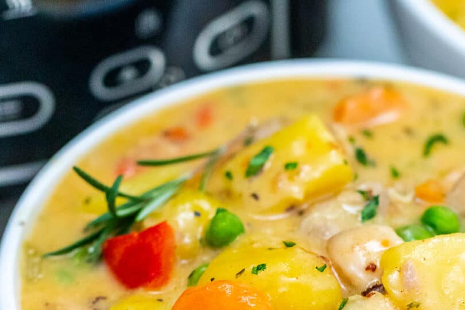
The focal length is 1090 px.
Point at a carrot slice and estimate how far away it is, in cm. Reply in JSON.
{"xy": [370, 108], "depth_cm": 28.0}
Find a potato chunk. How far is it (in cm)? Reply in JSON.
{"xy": [290, 181], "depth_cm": 24.7}
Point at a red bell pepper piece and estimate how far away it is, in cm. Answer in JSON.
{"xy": [142, 256], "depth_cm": 23.5}
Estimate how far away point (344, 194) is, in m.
0.25
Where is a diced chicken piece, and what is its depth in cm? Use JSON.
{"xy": [360, 254], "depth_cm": 22.9}
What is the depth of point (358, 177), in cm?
26.1
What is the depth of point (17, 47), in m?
0.27
